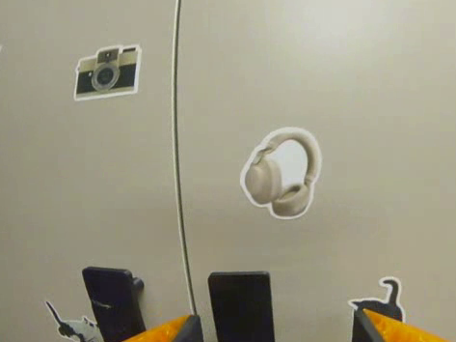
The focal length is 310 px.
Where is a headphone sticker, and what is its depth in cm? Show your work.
Pixel: (281, 173)
Endpoints: (252, 152), (315, 187)
Apparent span = √((315 − 252)² + (187 − 152)²) = 72 px
Physical span ≈ 4.1 cm
Distance = focal length × physical span ÷ apparent span = 310 × 4.1 ÷ 72 = 17.7 cm
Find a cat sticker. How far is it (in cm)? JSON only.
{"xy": [79, 330], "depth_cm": 17.6}
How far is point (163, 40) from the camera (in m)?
0.170
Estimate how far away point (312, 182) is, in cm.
16.7
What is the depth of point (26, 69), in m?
0.176
